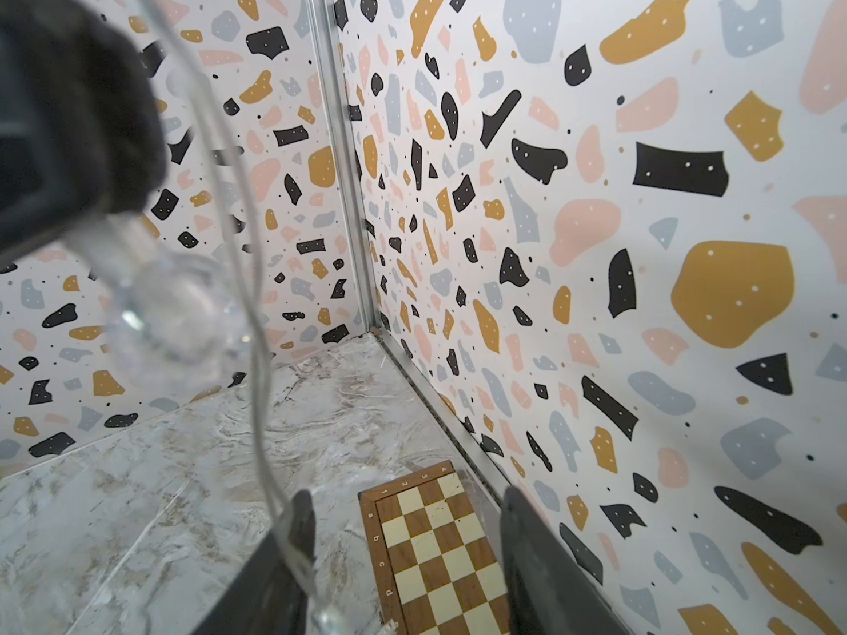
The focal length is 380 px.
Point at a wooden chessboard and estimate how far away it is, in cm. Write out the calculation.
Location: (436, 567)
Edges: (374, 569), (489, 544)
Size in pixels = sqrt((489 - 374)^2 + (569 - 544)^2) = 118 px
True size ≈ 11.9 cm
Depth = focal length * true size / size in pixels = 380 * 11.9 / 118 = 38.3 cm
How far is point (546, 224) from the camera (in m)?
0.326
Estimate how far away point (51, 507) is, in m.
0.518
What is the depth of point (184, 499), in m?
0.508
